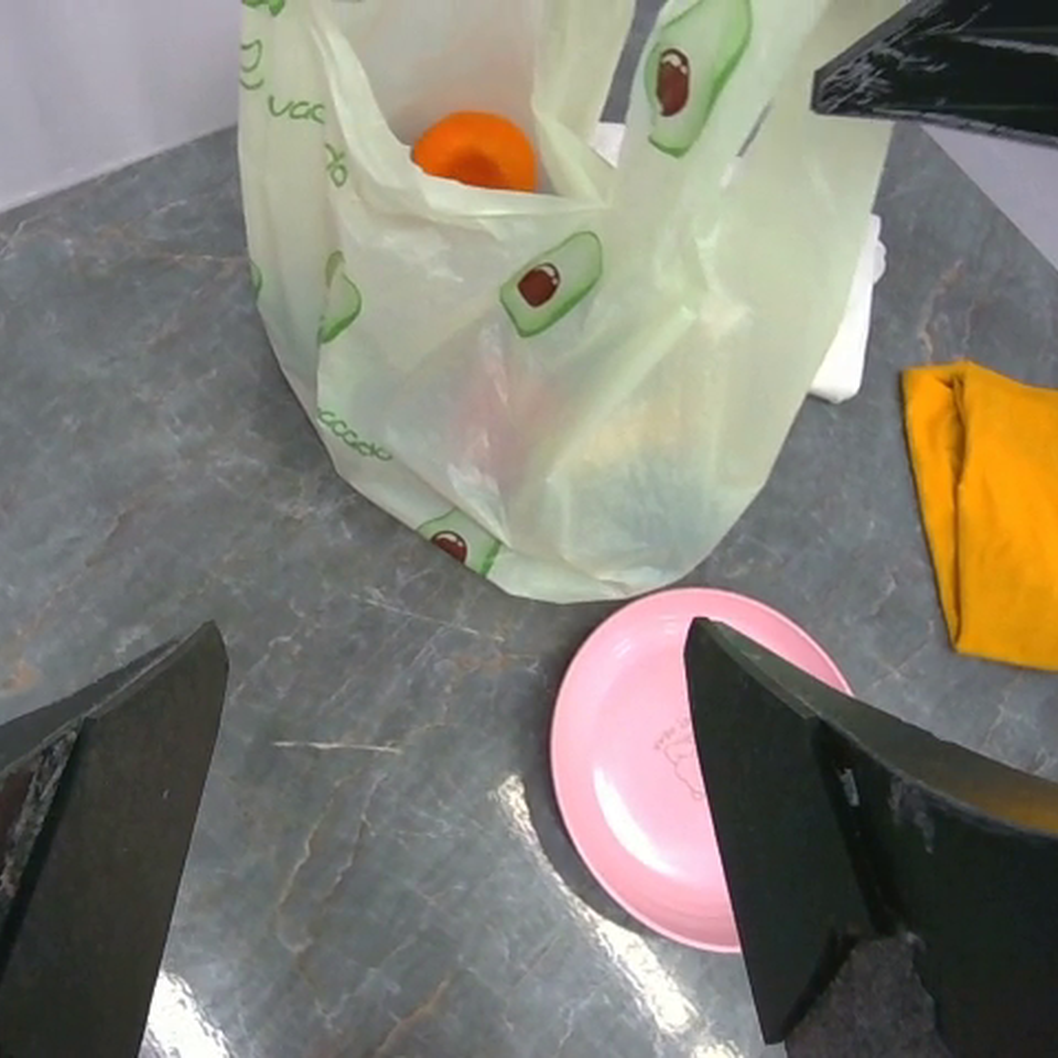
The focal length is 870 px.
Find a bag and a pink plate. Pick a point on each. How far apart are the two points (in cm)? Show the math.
Bag: at (560, 380), depth ≈ 39.9 cm
Pink plate: at (629, 781), depth ≈ 49.1 cm
Offset across the image ≈ 21.7 cm
Depth offset = 49.1 − 39.9 = 9.2 cm
Straight-line distance = √(offset across the image² + depth offset²) = √(21.7² + 9.2²) = 23.6 cm
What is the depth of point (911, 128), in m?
0.760
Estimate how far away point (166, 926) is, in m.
0.118
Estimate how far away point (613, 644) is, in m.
0.506
